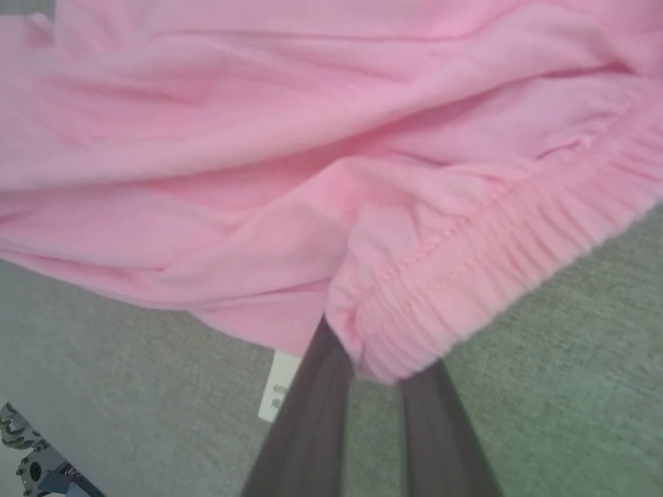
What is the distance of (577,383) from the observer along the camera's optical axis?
78mm

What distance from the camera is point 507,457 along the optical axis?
8.3cm

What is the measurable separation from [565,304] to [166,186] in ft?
0.453

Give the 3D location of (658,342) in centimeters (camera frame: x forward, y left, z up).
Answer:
(7.2, -7.7, -2.2)

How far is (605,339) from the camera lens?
7.7cm

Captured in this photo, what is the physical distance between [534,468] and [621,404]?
26mm

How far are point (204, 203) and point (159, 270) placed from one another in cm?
3.1

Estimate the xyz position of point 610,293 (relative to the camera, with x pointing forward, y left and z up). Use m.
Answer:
(0.077, -0.068, -0.011)

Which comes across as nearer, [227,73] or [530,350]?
[530,350]

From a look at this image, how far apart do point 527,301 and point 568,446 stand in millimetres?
36

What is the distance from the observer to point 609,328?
7.6 cm

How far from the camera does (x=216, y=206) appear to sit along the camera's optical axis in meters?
0.126

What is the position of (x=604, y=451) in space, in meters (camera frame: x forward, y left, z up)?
(0.075, -0.065, -0.049)

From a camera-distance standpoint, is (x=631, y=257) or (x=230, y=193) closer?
(x=631, y=257)

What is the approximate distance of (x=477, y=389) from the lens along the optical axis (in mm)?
87

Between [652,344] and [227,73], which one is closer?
[652,344]

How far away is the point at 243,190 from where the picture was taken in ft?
0.402

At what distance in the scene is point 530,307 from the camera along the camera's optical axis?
84 millimetres

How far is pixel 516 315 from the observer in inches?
3.36

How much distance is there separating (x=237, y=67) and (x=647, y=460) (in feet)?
0.541
